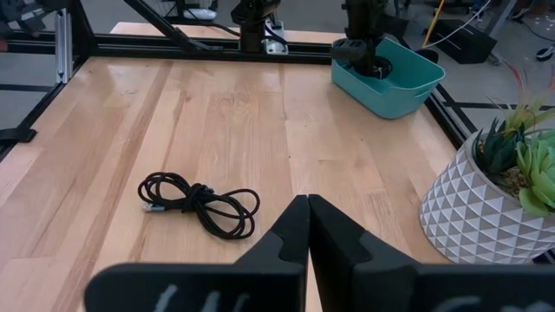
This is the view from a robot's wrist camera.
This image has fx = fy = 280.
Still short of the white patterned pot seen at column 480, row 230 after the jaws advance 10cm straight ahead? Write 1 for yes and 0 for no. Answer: 1
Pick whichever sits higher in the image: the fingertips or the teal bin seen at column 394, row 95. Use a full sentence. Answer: In the image, the teal bin seen at column 394, row 95 appears higher than the fingertips.
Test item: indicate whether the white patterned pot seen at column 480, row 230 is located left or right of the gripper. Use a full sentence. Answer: For alignment with the white patterned pot seen at column 480, row 230, the direction of travel is right.
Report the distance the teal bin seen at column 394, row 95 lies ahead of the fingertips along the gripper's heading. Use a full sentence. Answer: The approach depth from the fingertips to the teal bin seen at column 394, row 95 is about 39.2cm.
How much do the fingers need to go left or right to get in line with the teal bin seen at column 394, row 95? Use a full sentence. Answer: To be in line with the teal bin seen at column 394, row 95, the fingertips should slide 18.7cm to the right.
